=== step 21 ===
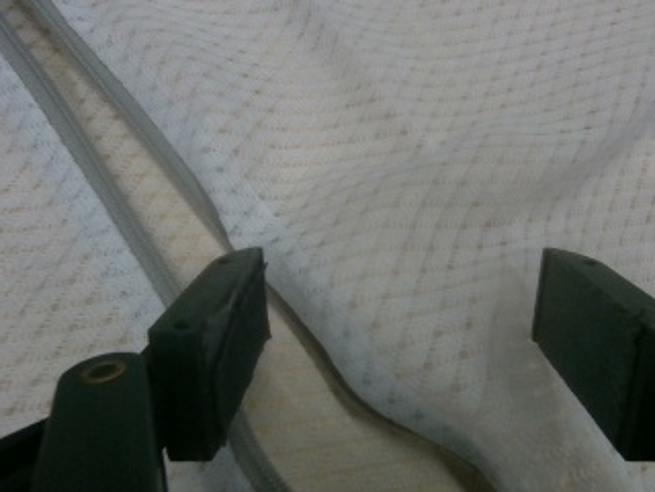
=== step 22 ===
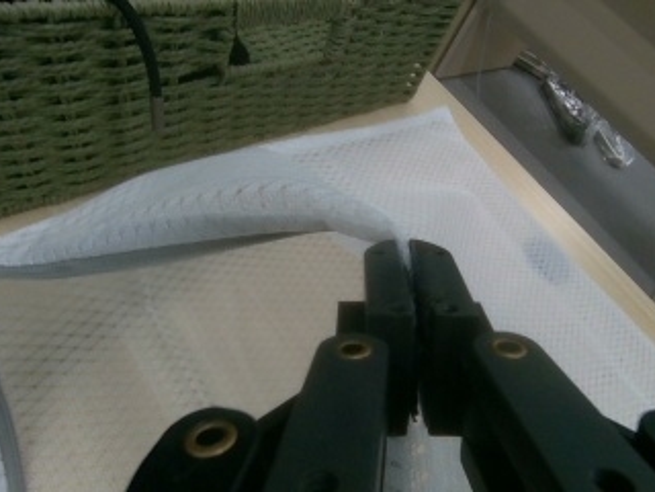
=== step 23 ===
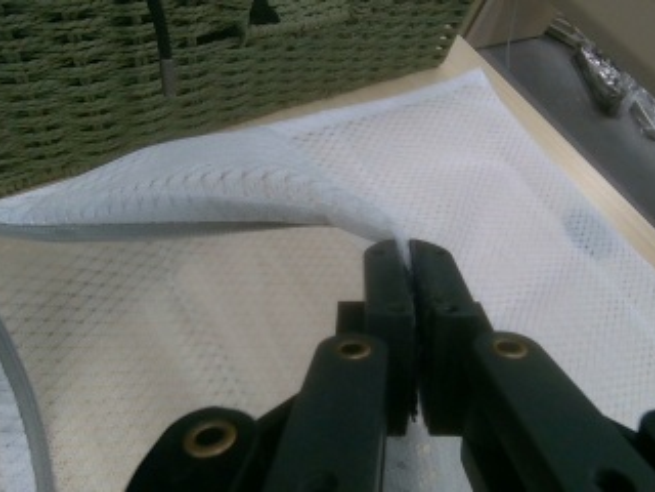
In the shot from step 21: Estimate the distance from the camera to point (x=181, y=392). 6.5 cm
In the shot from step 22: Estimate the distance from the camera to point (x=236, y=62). 28.2 cm
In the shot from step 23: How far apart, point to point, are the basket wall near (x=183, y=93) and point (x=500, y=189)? 24.0 cm
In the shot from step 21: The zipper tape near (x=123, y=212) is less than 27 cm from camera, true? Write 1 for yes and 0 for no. 1
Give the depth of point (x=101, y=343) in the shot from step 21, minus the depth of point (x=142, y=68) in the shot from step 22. -12.4 cm
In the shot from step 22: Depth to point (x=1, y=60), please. 20.4 cm
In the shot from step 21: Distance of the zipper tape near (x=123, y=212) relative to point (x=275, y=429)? 7.4 cm
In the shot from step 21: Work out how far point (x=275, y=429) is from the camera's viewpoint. 11.2 cm
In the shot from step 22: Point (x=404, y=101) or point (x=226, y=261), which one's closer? point (x=226, y=261)
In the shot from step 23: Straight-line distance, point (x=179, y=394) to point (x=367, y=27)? 26.8 cm
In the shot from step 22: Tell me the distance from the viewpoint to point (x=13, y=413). 21.1 cm
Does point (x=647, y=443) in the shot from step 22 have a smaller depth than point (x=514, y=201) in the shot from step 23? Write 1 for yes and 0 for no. 1
